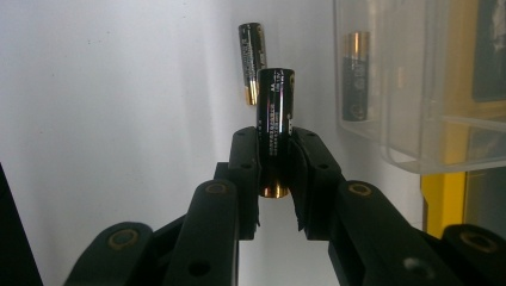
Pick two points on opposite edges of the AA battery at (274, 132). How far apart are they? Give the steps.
Physical size: about 1.2 cm
Edges: (258, 132), (290, 133)
Size in the image = sqrt((290 - 258)^2 + (133 - 132)^2) = 32 px
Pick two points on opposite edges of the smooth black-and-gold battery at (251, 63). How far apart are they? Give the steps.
Physical size: about 1.4 cm
Edges: (243, 64), (265, 62)
Size in the image = sqrt((265 - 243)^2 + (64 - 62)^2) = 22 px
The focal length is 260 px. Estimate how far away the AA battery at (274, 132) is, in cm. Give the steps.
Depth = focal length * physical size / size in the image = 260 * 1.2 / 32 = 9.8 cm
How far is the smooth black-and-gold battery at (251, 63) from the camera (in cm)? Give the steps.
Depth = focal length * physical size / size in the image = 260 * 1.4 / 22 = 16.5 cm
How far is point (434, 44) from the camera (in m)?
0.177
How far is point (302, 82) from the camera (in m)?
0.177
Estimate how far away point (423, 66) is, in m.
0.183
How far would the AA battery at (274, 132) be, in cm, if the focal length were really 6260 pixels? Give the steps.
Depth = focal length * physical size / size in the image = 6260 * 1.2 / 32 = 234.8 cm
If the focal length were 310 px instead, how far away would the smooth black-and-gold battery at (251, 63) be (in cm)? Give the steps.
Depth = focal length * physical size / size in the image = 310 * 1.4 / 22 = 19.7 cm
